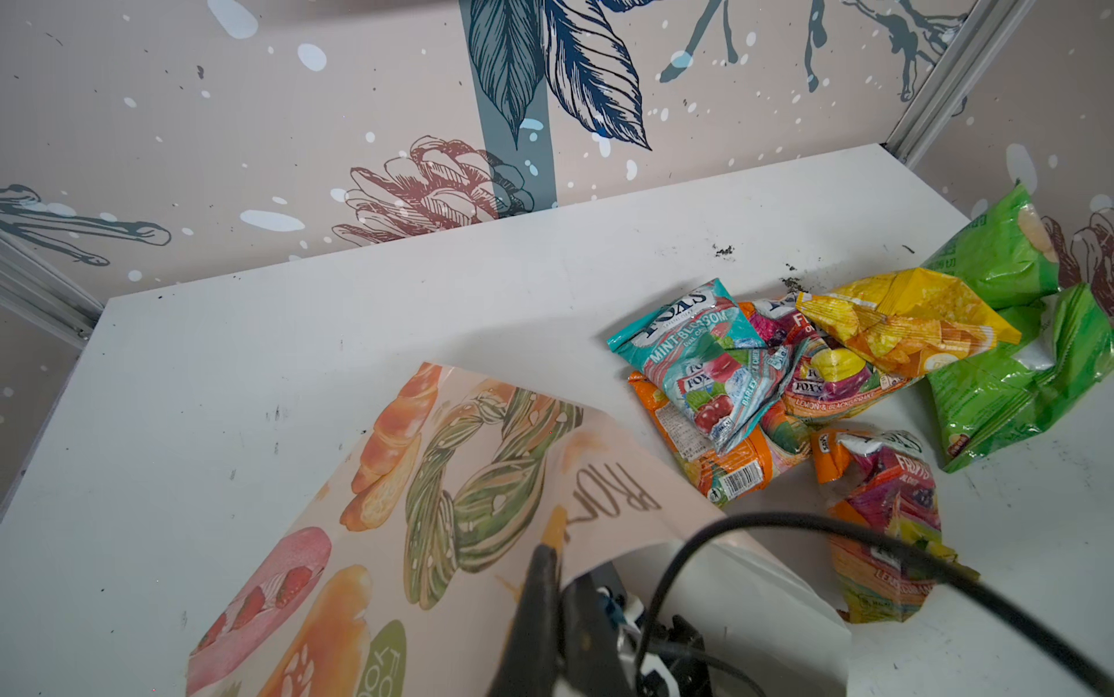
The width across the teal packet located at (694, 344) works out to 0.13m.
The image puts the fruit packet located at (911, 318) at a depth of 0.32m.
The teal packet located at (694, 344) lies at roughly 0.36m from the camera.
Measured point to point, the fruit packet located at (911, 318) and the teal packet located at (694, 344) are 0.17m apart.
